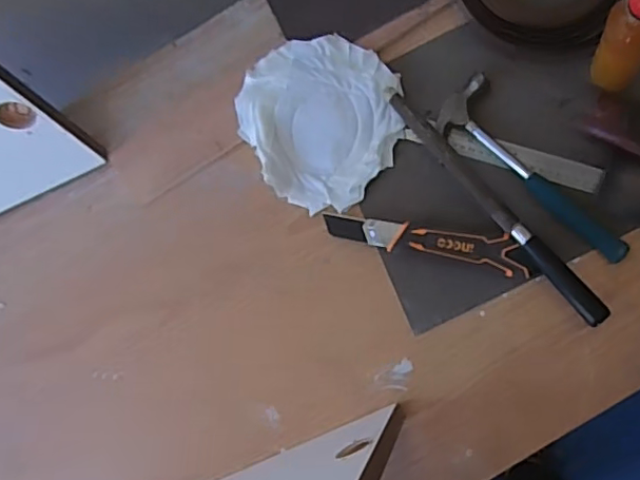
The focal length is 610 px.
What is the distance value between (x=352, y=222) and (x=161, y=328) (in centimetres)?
24.5

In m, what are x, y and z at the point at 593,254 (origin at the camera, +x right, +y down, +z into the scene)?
(0.285, 0.016, 0.587)

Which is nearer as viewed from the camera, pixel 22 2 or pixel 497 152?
pixel 497 152

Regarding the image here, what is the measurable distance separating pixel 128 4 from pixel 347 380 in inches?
21.44

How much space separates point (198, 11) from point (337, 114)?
0.996 feet

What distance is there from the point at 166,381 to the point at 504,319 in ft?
1.220

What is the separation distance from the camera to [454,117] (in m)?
0.633

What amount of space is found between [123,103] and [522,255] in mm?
482

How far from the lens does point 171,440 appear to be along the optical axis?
0.700 meters

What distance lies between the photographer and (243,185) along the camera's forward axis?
0.709 metres

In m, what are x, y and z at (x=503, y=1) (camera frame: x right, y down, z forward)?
(0.201, -0.262, 0.635)

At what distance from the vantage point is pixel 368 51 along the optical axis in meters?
0.675

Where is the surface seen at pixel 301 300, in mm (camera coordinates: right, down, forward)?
(-15, 65, 682)

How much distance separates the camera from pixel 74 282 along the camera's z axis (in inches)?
30.22

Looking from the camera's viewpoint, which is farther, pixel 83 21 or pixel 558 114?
pixel 83 21

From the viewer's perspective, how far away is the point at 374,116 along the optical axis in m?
0.664

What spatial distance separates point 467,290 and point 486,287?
0.020 m

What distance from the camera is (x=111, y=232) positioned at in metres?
0.761

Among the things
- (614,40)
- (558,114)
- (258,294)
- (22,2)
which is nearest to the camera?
(614,40)

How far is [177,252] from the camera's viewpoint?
72.8cm

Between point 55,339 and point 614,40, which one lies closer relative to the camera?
point 614,40

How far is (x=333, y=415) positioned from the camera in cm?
65.7

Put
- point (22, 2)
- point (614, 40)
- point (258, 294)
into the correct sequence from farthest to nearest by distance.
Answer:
point (22, 2) > point (258, 294) > point (614, 40)
